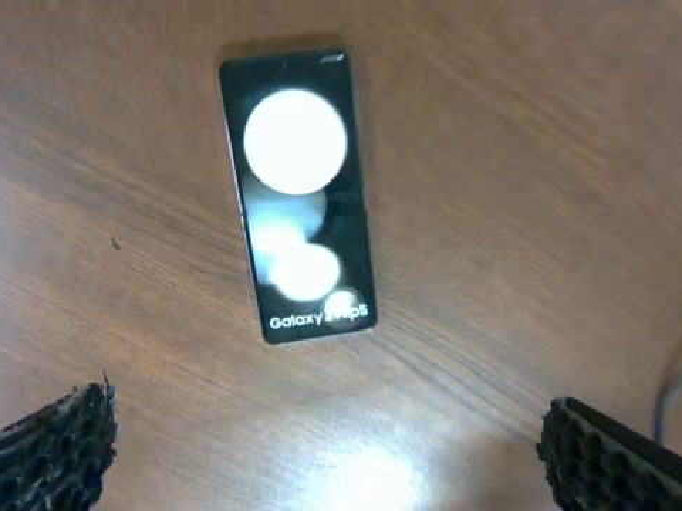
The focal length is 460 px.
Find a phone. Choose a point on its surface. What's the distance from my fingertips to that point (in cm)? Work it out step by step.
Where the fingertips would meet: at (333, 420), depth: about 9.5 cm
Phone: at (287, 91), depth: about 25.4 cm
Ahead = object depth - fingertip depth = 25.4 - 9.5 = 15.9 cm
Right of the fingertips: about -2.7 cm
Down from the fingertips: about -12.5 cm
Distance = sqrt(ahead^2 + right^2 + down^2) = sqrt(15.9^2 + (-2.7)^2 + (-12.5)^2) = 20.4 cm
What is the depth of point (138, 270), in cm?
27.6
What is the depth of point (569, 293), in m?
0.315
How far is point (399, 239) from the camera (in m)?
0.292
